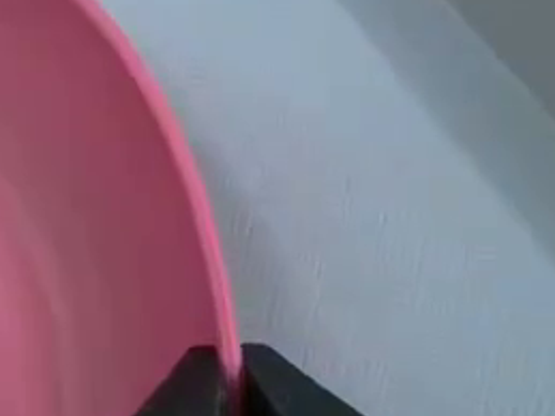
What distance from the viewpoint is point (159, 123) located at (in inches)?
4.71

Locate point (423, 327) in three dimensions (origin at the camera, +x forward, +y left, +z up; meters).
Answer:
(0.135, -0.027, -0.022)

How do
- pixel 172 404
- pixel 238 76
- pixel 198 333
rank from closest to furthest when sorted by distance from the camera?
pixel 172 404 → pixel 198 333 → pixel 238 76

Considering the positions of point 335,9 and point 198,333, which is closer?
point 198,333

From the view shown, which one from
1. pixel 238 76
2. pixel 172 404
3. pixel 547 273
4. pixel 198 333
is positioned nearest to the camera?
pixel 172 404

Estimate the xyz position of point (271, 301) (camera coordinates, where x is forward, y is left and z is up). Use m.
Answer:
(0.141, 0.002, -0.019)

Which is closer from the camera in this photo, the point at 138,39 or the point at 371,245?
the point at 371,245

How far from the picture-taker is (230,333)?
102mm

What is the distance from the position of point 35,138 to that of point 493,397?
0.329 feet

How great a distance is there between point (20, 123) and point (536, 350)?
10.8 cm

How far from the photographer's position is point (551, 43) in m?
0.14

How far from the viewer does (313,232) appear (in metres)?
0.14

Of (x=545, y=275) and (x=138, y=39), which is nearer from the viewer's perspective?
(x=545, y=275)

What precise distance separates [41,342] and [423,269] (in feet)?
0.25

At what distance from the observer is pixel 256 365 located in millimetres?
96

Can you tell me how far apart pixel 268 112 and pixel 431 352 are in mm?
60

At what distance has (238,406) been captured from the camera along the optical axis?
0.09 metres

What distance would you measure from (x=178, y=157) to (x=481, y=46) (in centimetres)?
7.1

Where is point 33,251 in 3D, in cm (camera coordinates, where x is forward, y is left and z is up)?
(13.7, 5.0, -0.9)

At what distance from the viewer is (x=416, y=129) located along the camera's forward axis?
14.8cm

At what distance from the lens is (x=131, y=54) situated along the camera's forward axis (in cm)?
12.5

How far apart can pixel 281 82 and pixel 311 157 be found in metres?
0.02

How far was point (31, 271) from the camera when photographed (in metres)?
0.14
